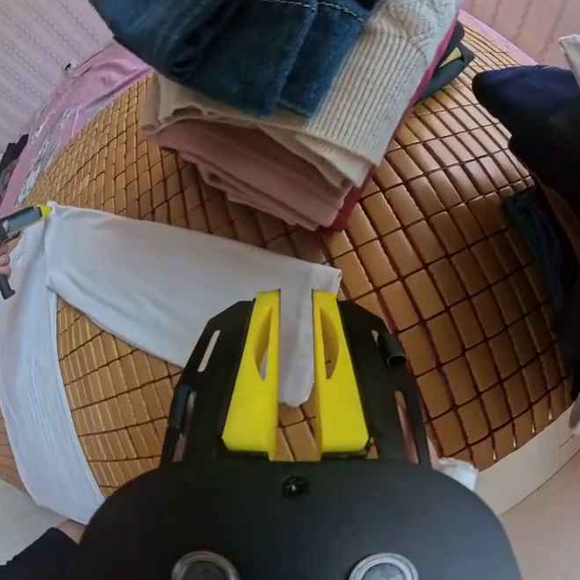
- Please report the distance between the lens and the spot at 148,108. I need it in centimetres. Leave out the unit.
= 14
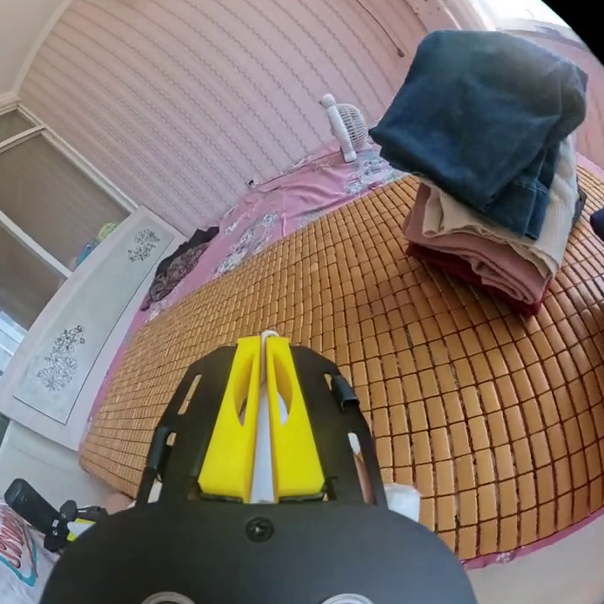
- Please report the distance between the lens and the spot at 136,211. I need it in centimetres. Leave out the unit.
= 154
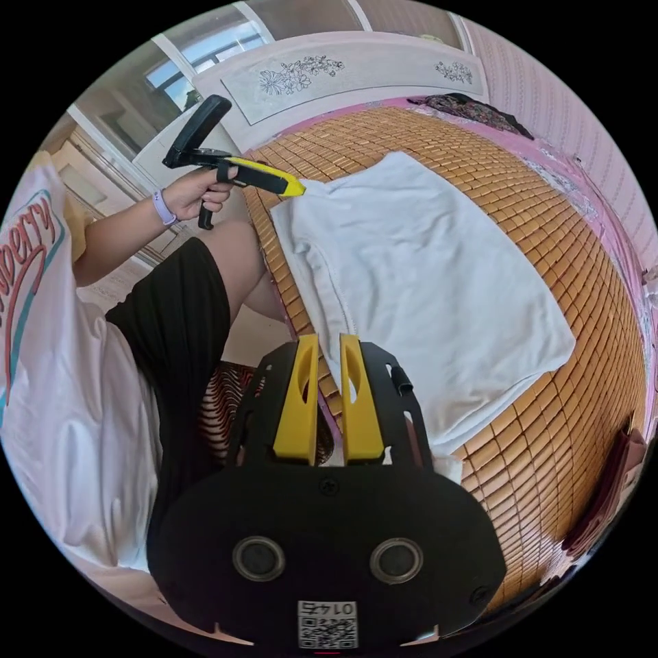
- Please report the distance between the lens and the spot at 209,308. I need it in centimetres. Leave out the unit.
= 28
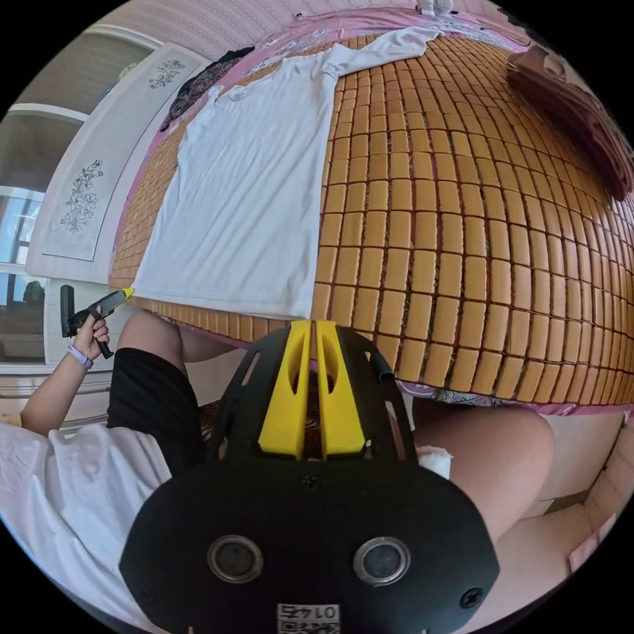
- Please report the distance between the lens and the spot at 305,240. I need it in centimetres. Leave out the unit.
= 21
